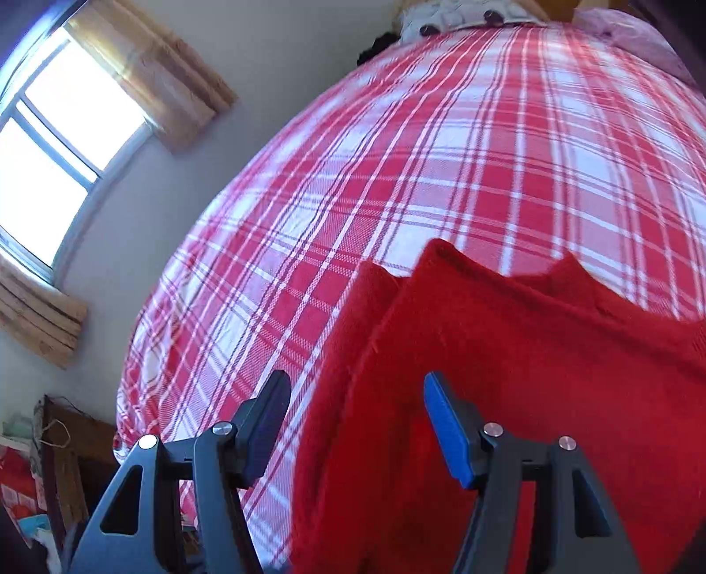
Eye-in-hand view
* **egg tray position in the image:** no egg tray in this image
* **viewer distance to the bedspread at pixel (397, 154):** 295 mm
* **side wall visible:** yes
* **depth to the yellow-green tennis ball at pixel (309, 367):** not in this picture
